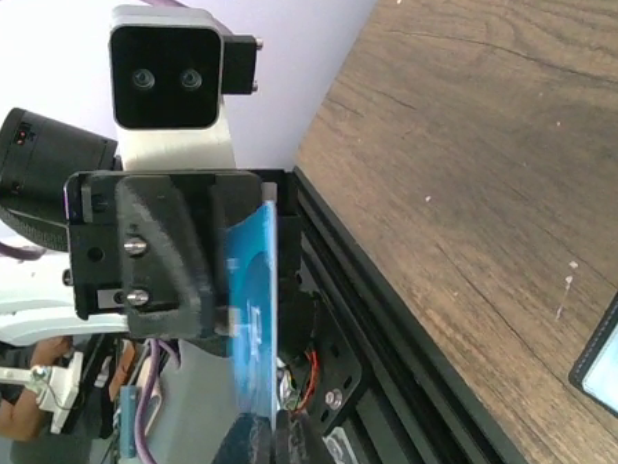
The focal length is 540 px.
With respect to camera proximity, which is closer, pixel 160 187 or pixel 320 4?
pixel 160 187

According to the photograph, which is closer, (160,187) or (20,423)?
(160,187)

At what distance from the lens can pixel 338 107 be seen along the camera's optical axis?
1.987 ft

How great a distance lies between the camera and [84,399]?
1279mm

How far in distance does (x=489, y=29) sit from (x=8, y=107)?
1.676 ft

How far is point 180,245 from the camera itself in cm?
17.3

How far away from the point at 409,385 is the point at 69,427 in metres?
1.212

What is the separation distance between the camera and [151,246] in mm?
191

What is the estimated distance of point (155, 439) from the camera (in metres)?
0.750

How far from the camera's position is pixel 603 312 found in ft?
0.888

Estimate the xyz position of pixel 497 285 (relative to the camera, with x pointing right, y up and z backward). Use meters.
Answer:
(0.112, -0.032, -0.332)

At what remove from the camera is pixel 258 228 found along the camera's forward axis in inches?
4.63

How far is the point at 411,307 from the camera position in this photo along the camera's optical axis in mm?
390

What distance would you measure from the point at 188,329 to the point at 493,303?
219 mm

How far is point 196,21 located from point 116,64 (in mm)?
34

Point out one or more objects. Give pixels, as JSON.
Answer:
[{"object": "card", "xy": [257, 305]}]

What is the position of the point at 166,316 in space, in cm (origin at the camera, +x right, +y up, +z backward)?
(-5.1, -3.0, -18.9)

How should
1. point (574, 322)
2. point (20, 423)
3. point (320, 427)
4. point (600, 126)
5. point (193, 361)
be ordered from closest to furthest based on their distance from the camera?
point (574, 322)
point (600, 126)
point (320, 427)
point (193, 361)
point (20, 423)
